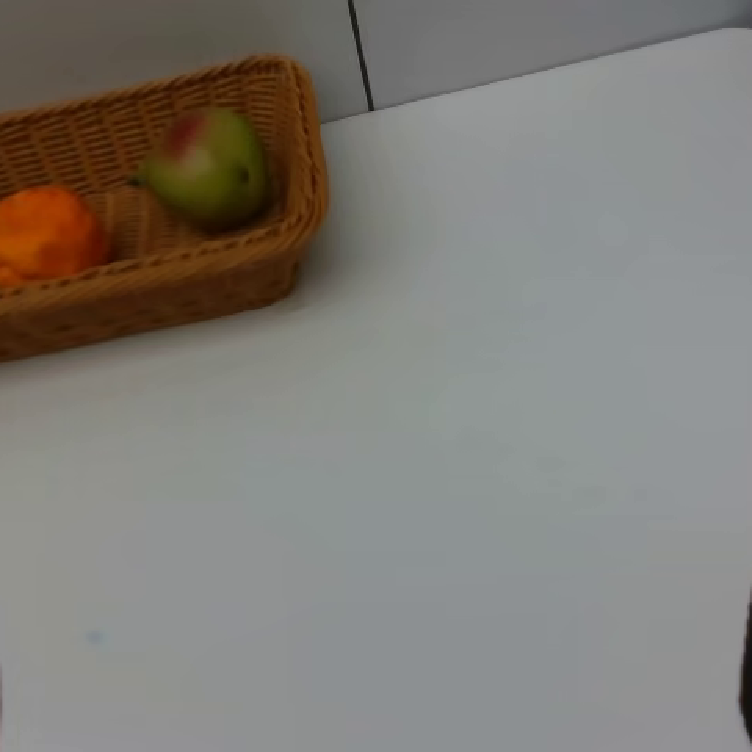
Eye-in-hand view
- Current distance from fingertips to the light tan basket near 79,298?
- 41 cm.
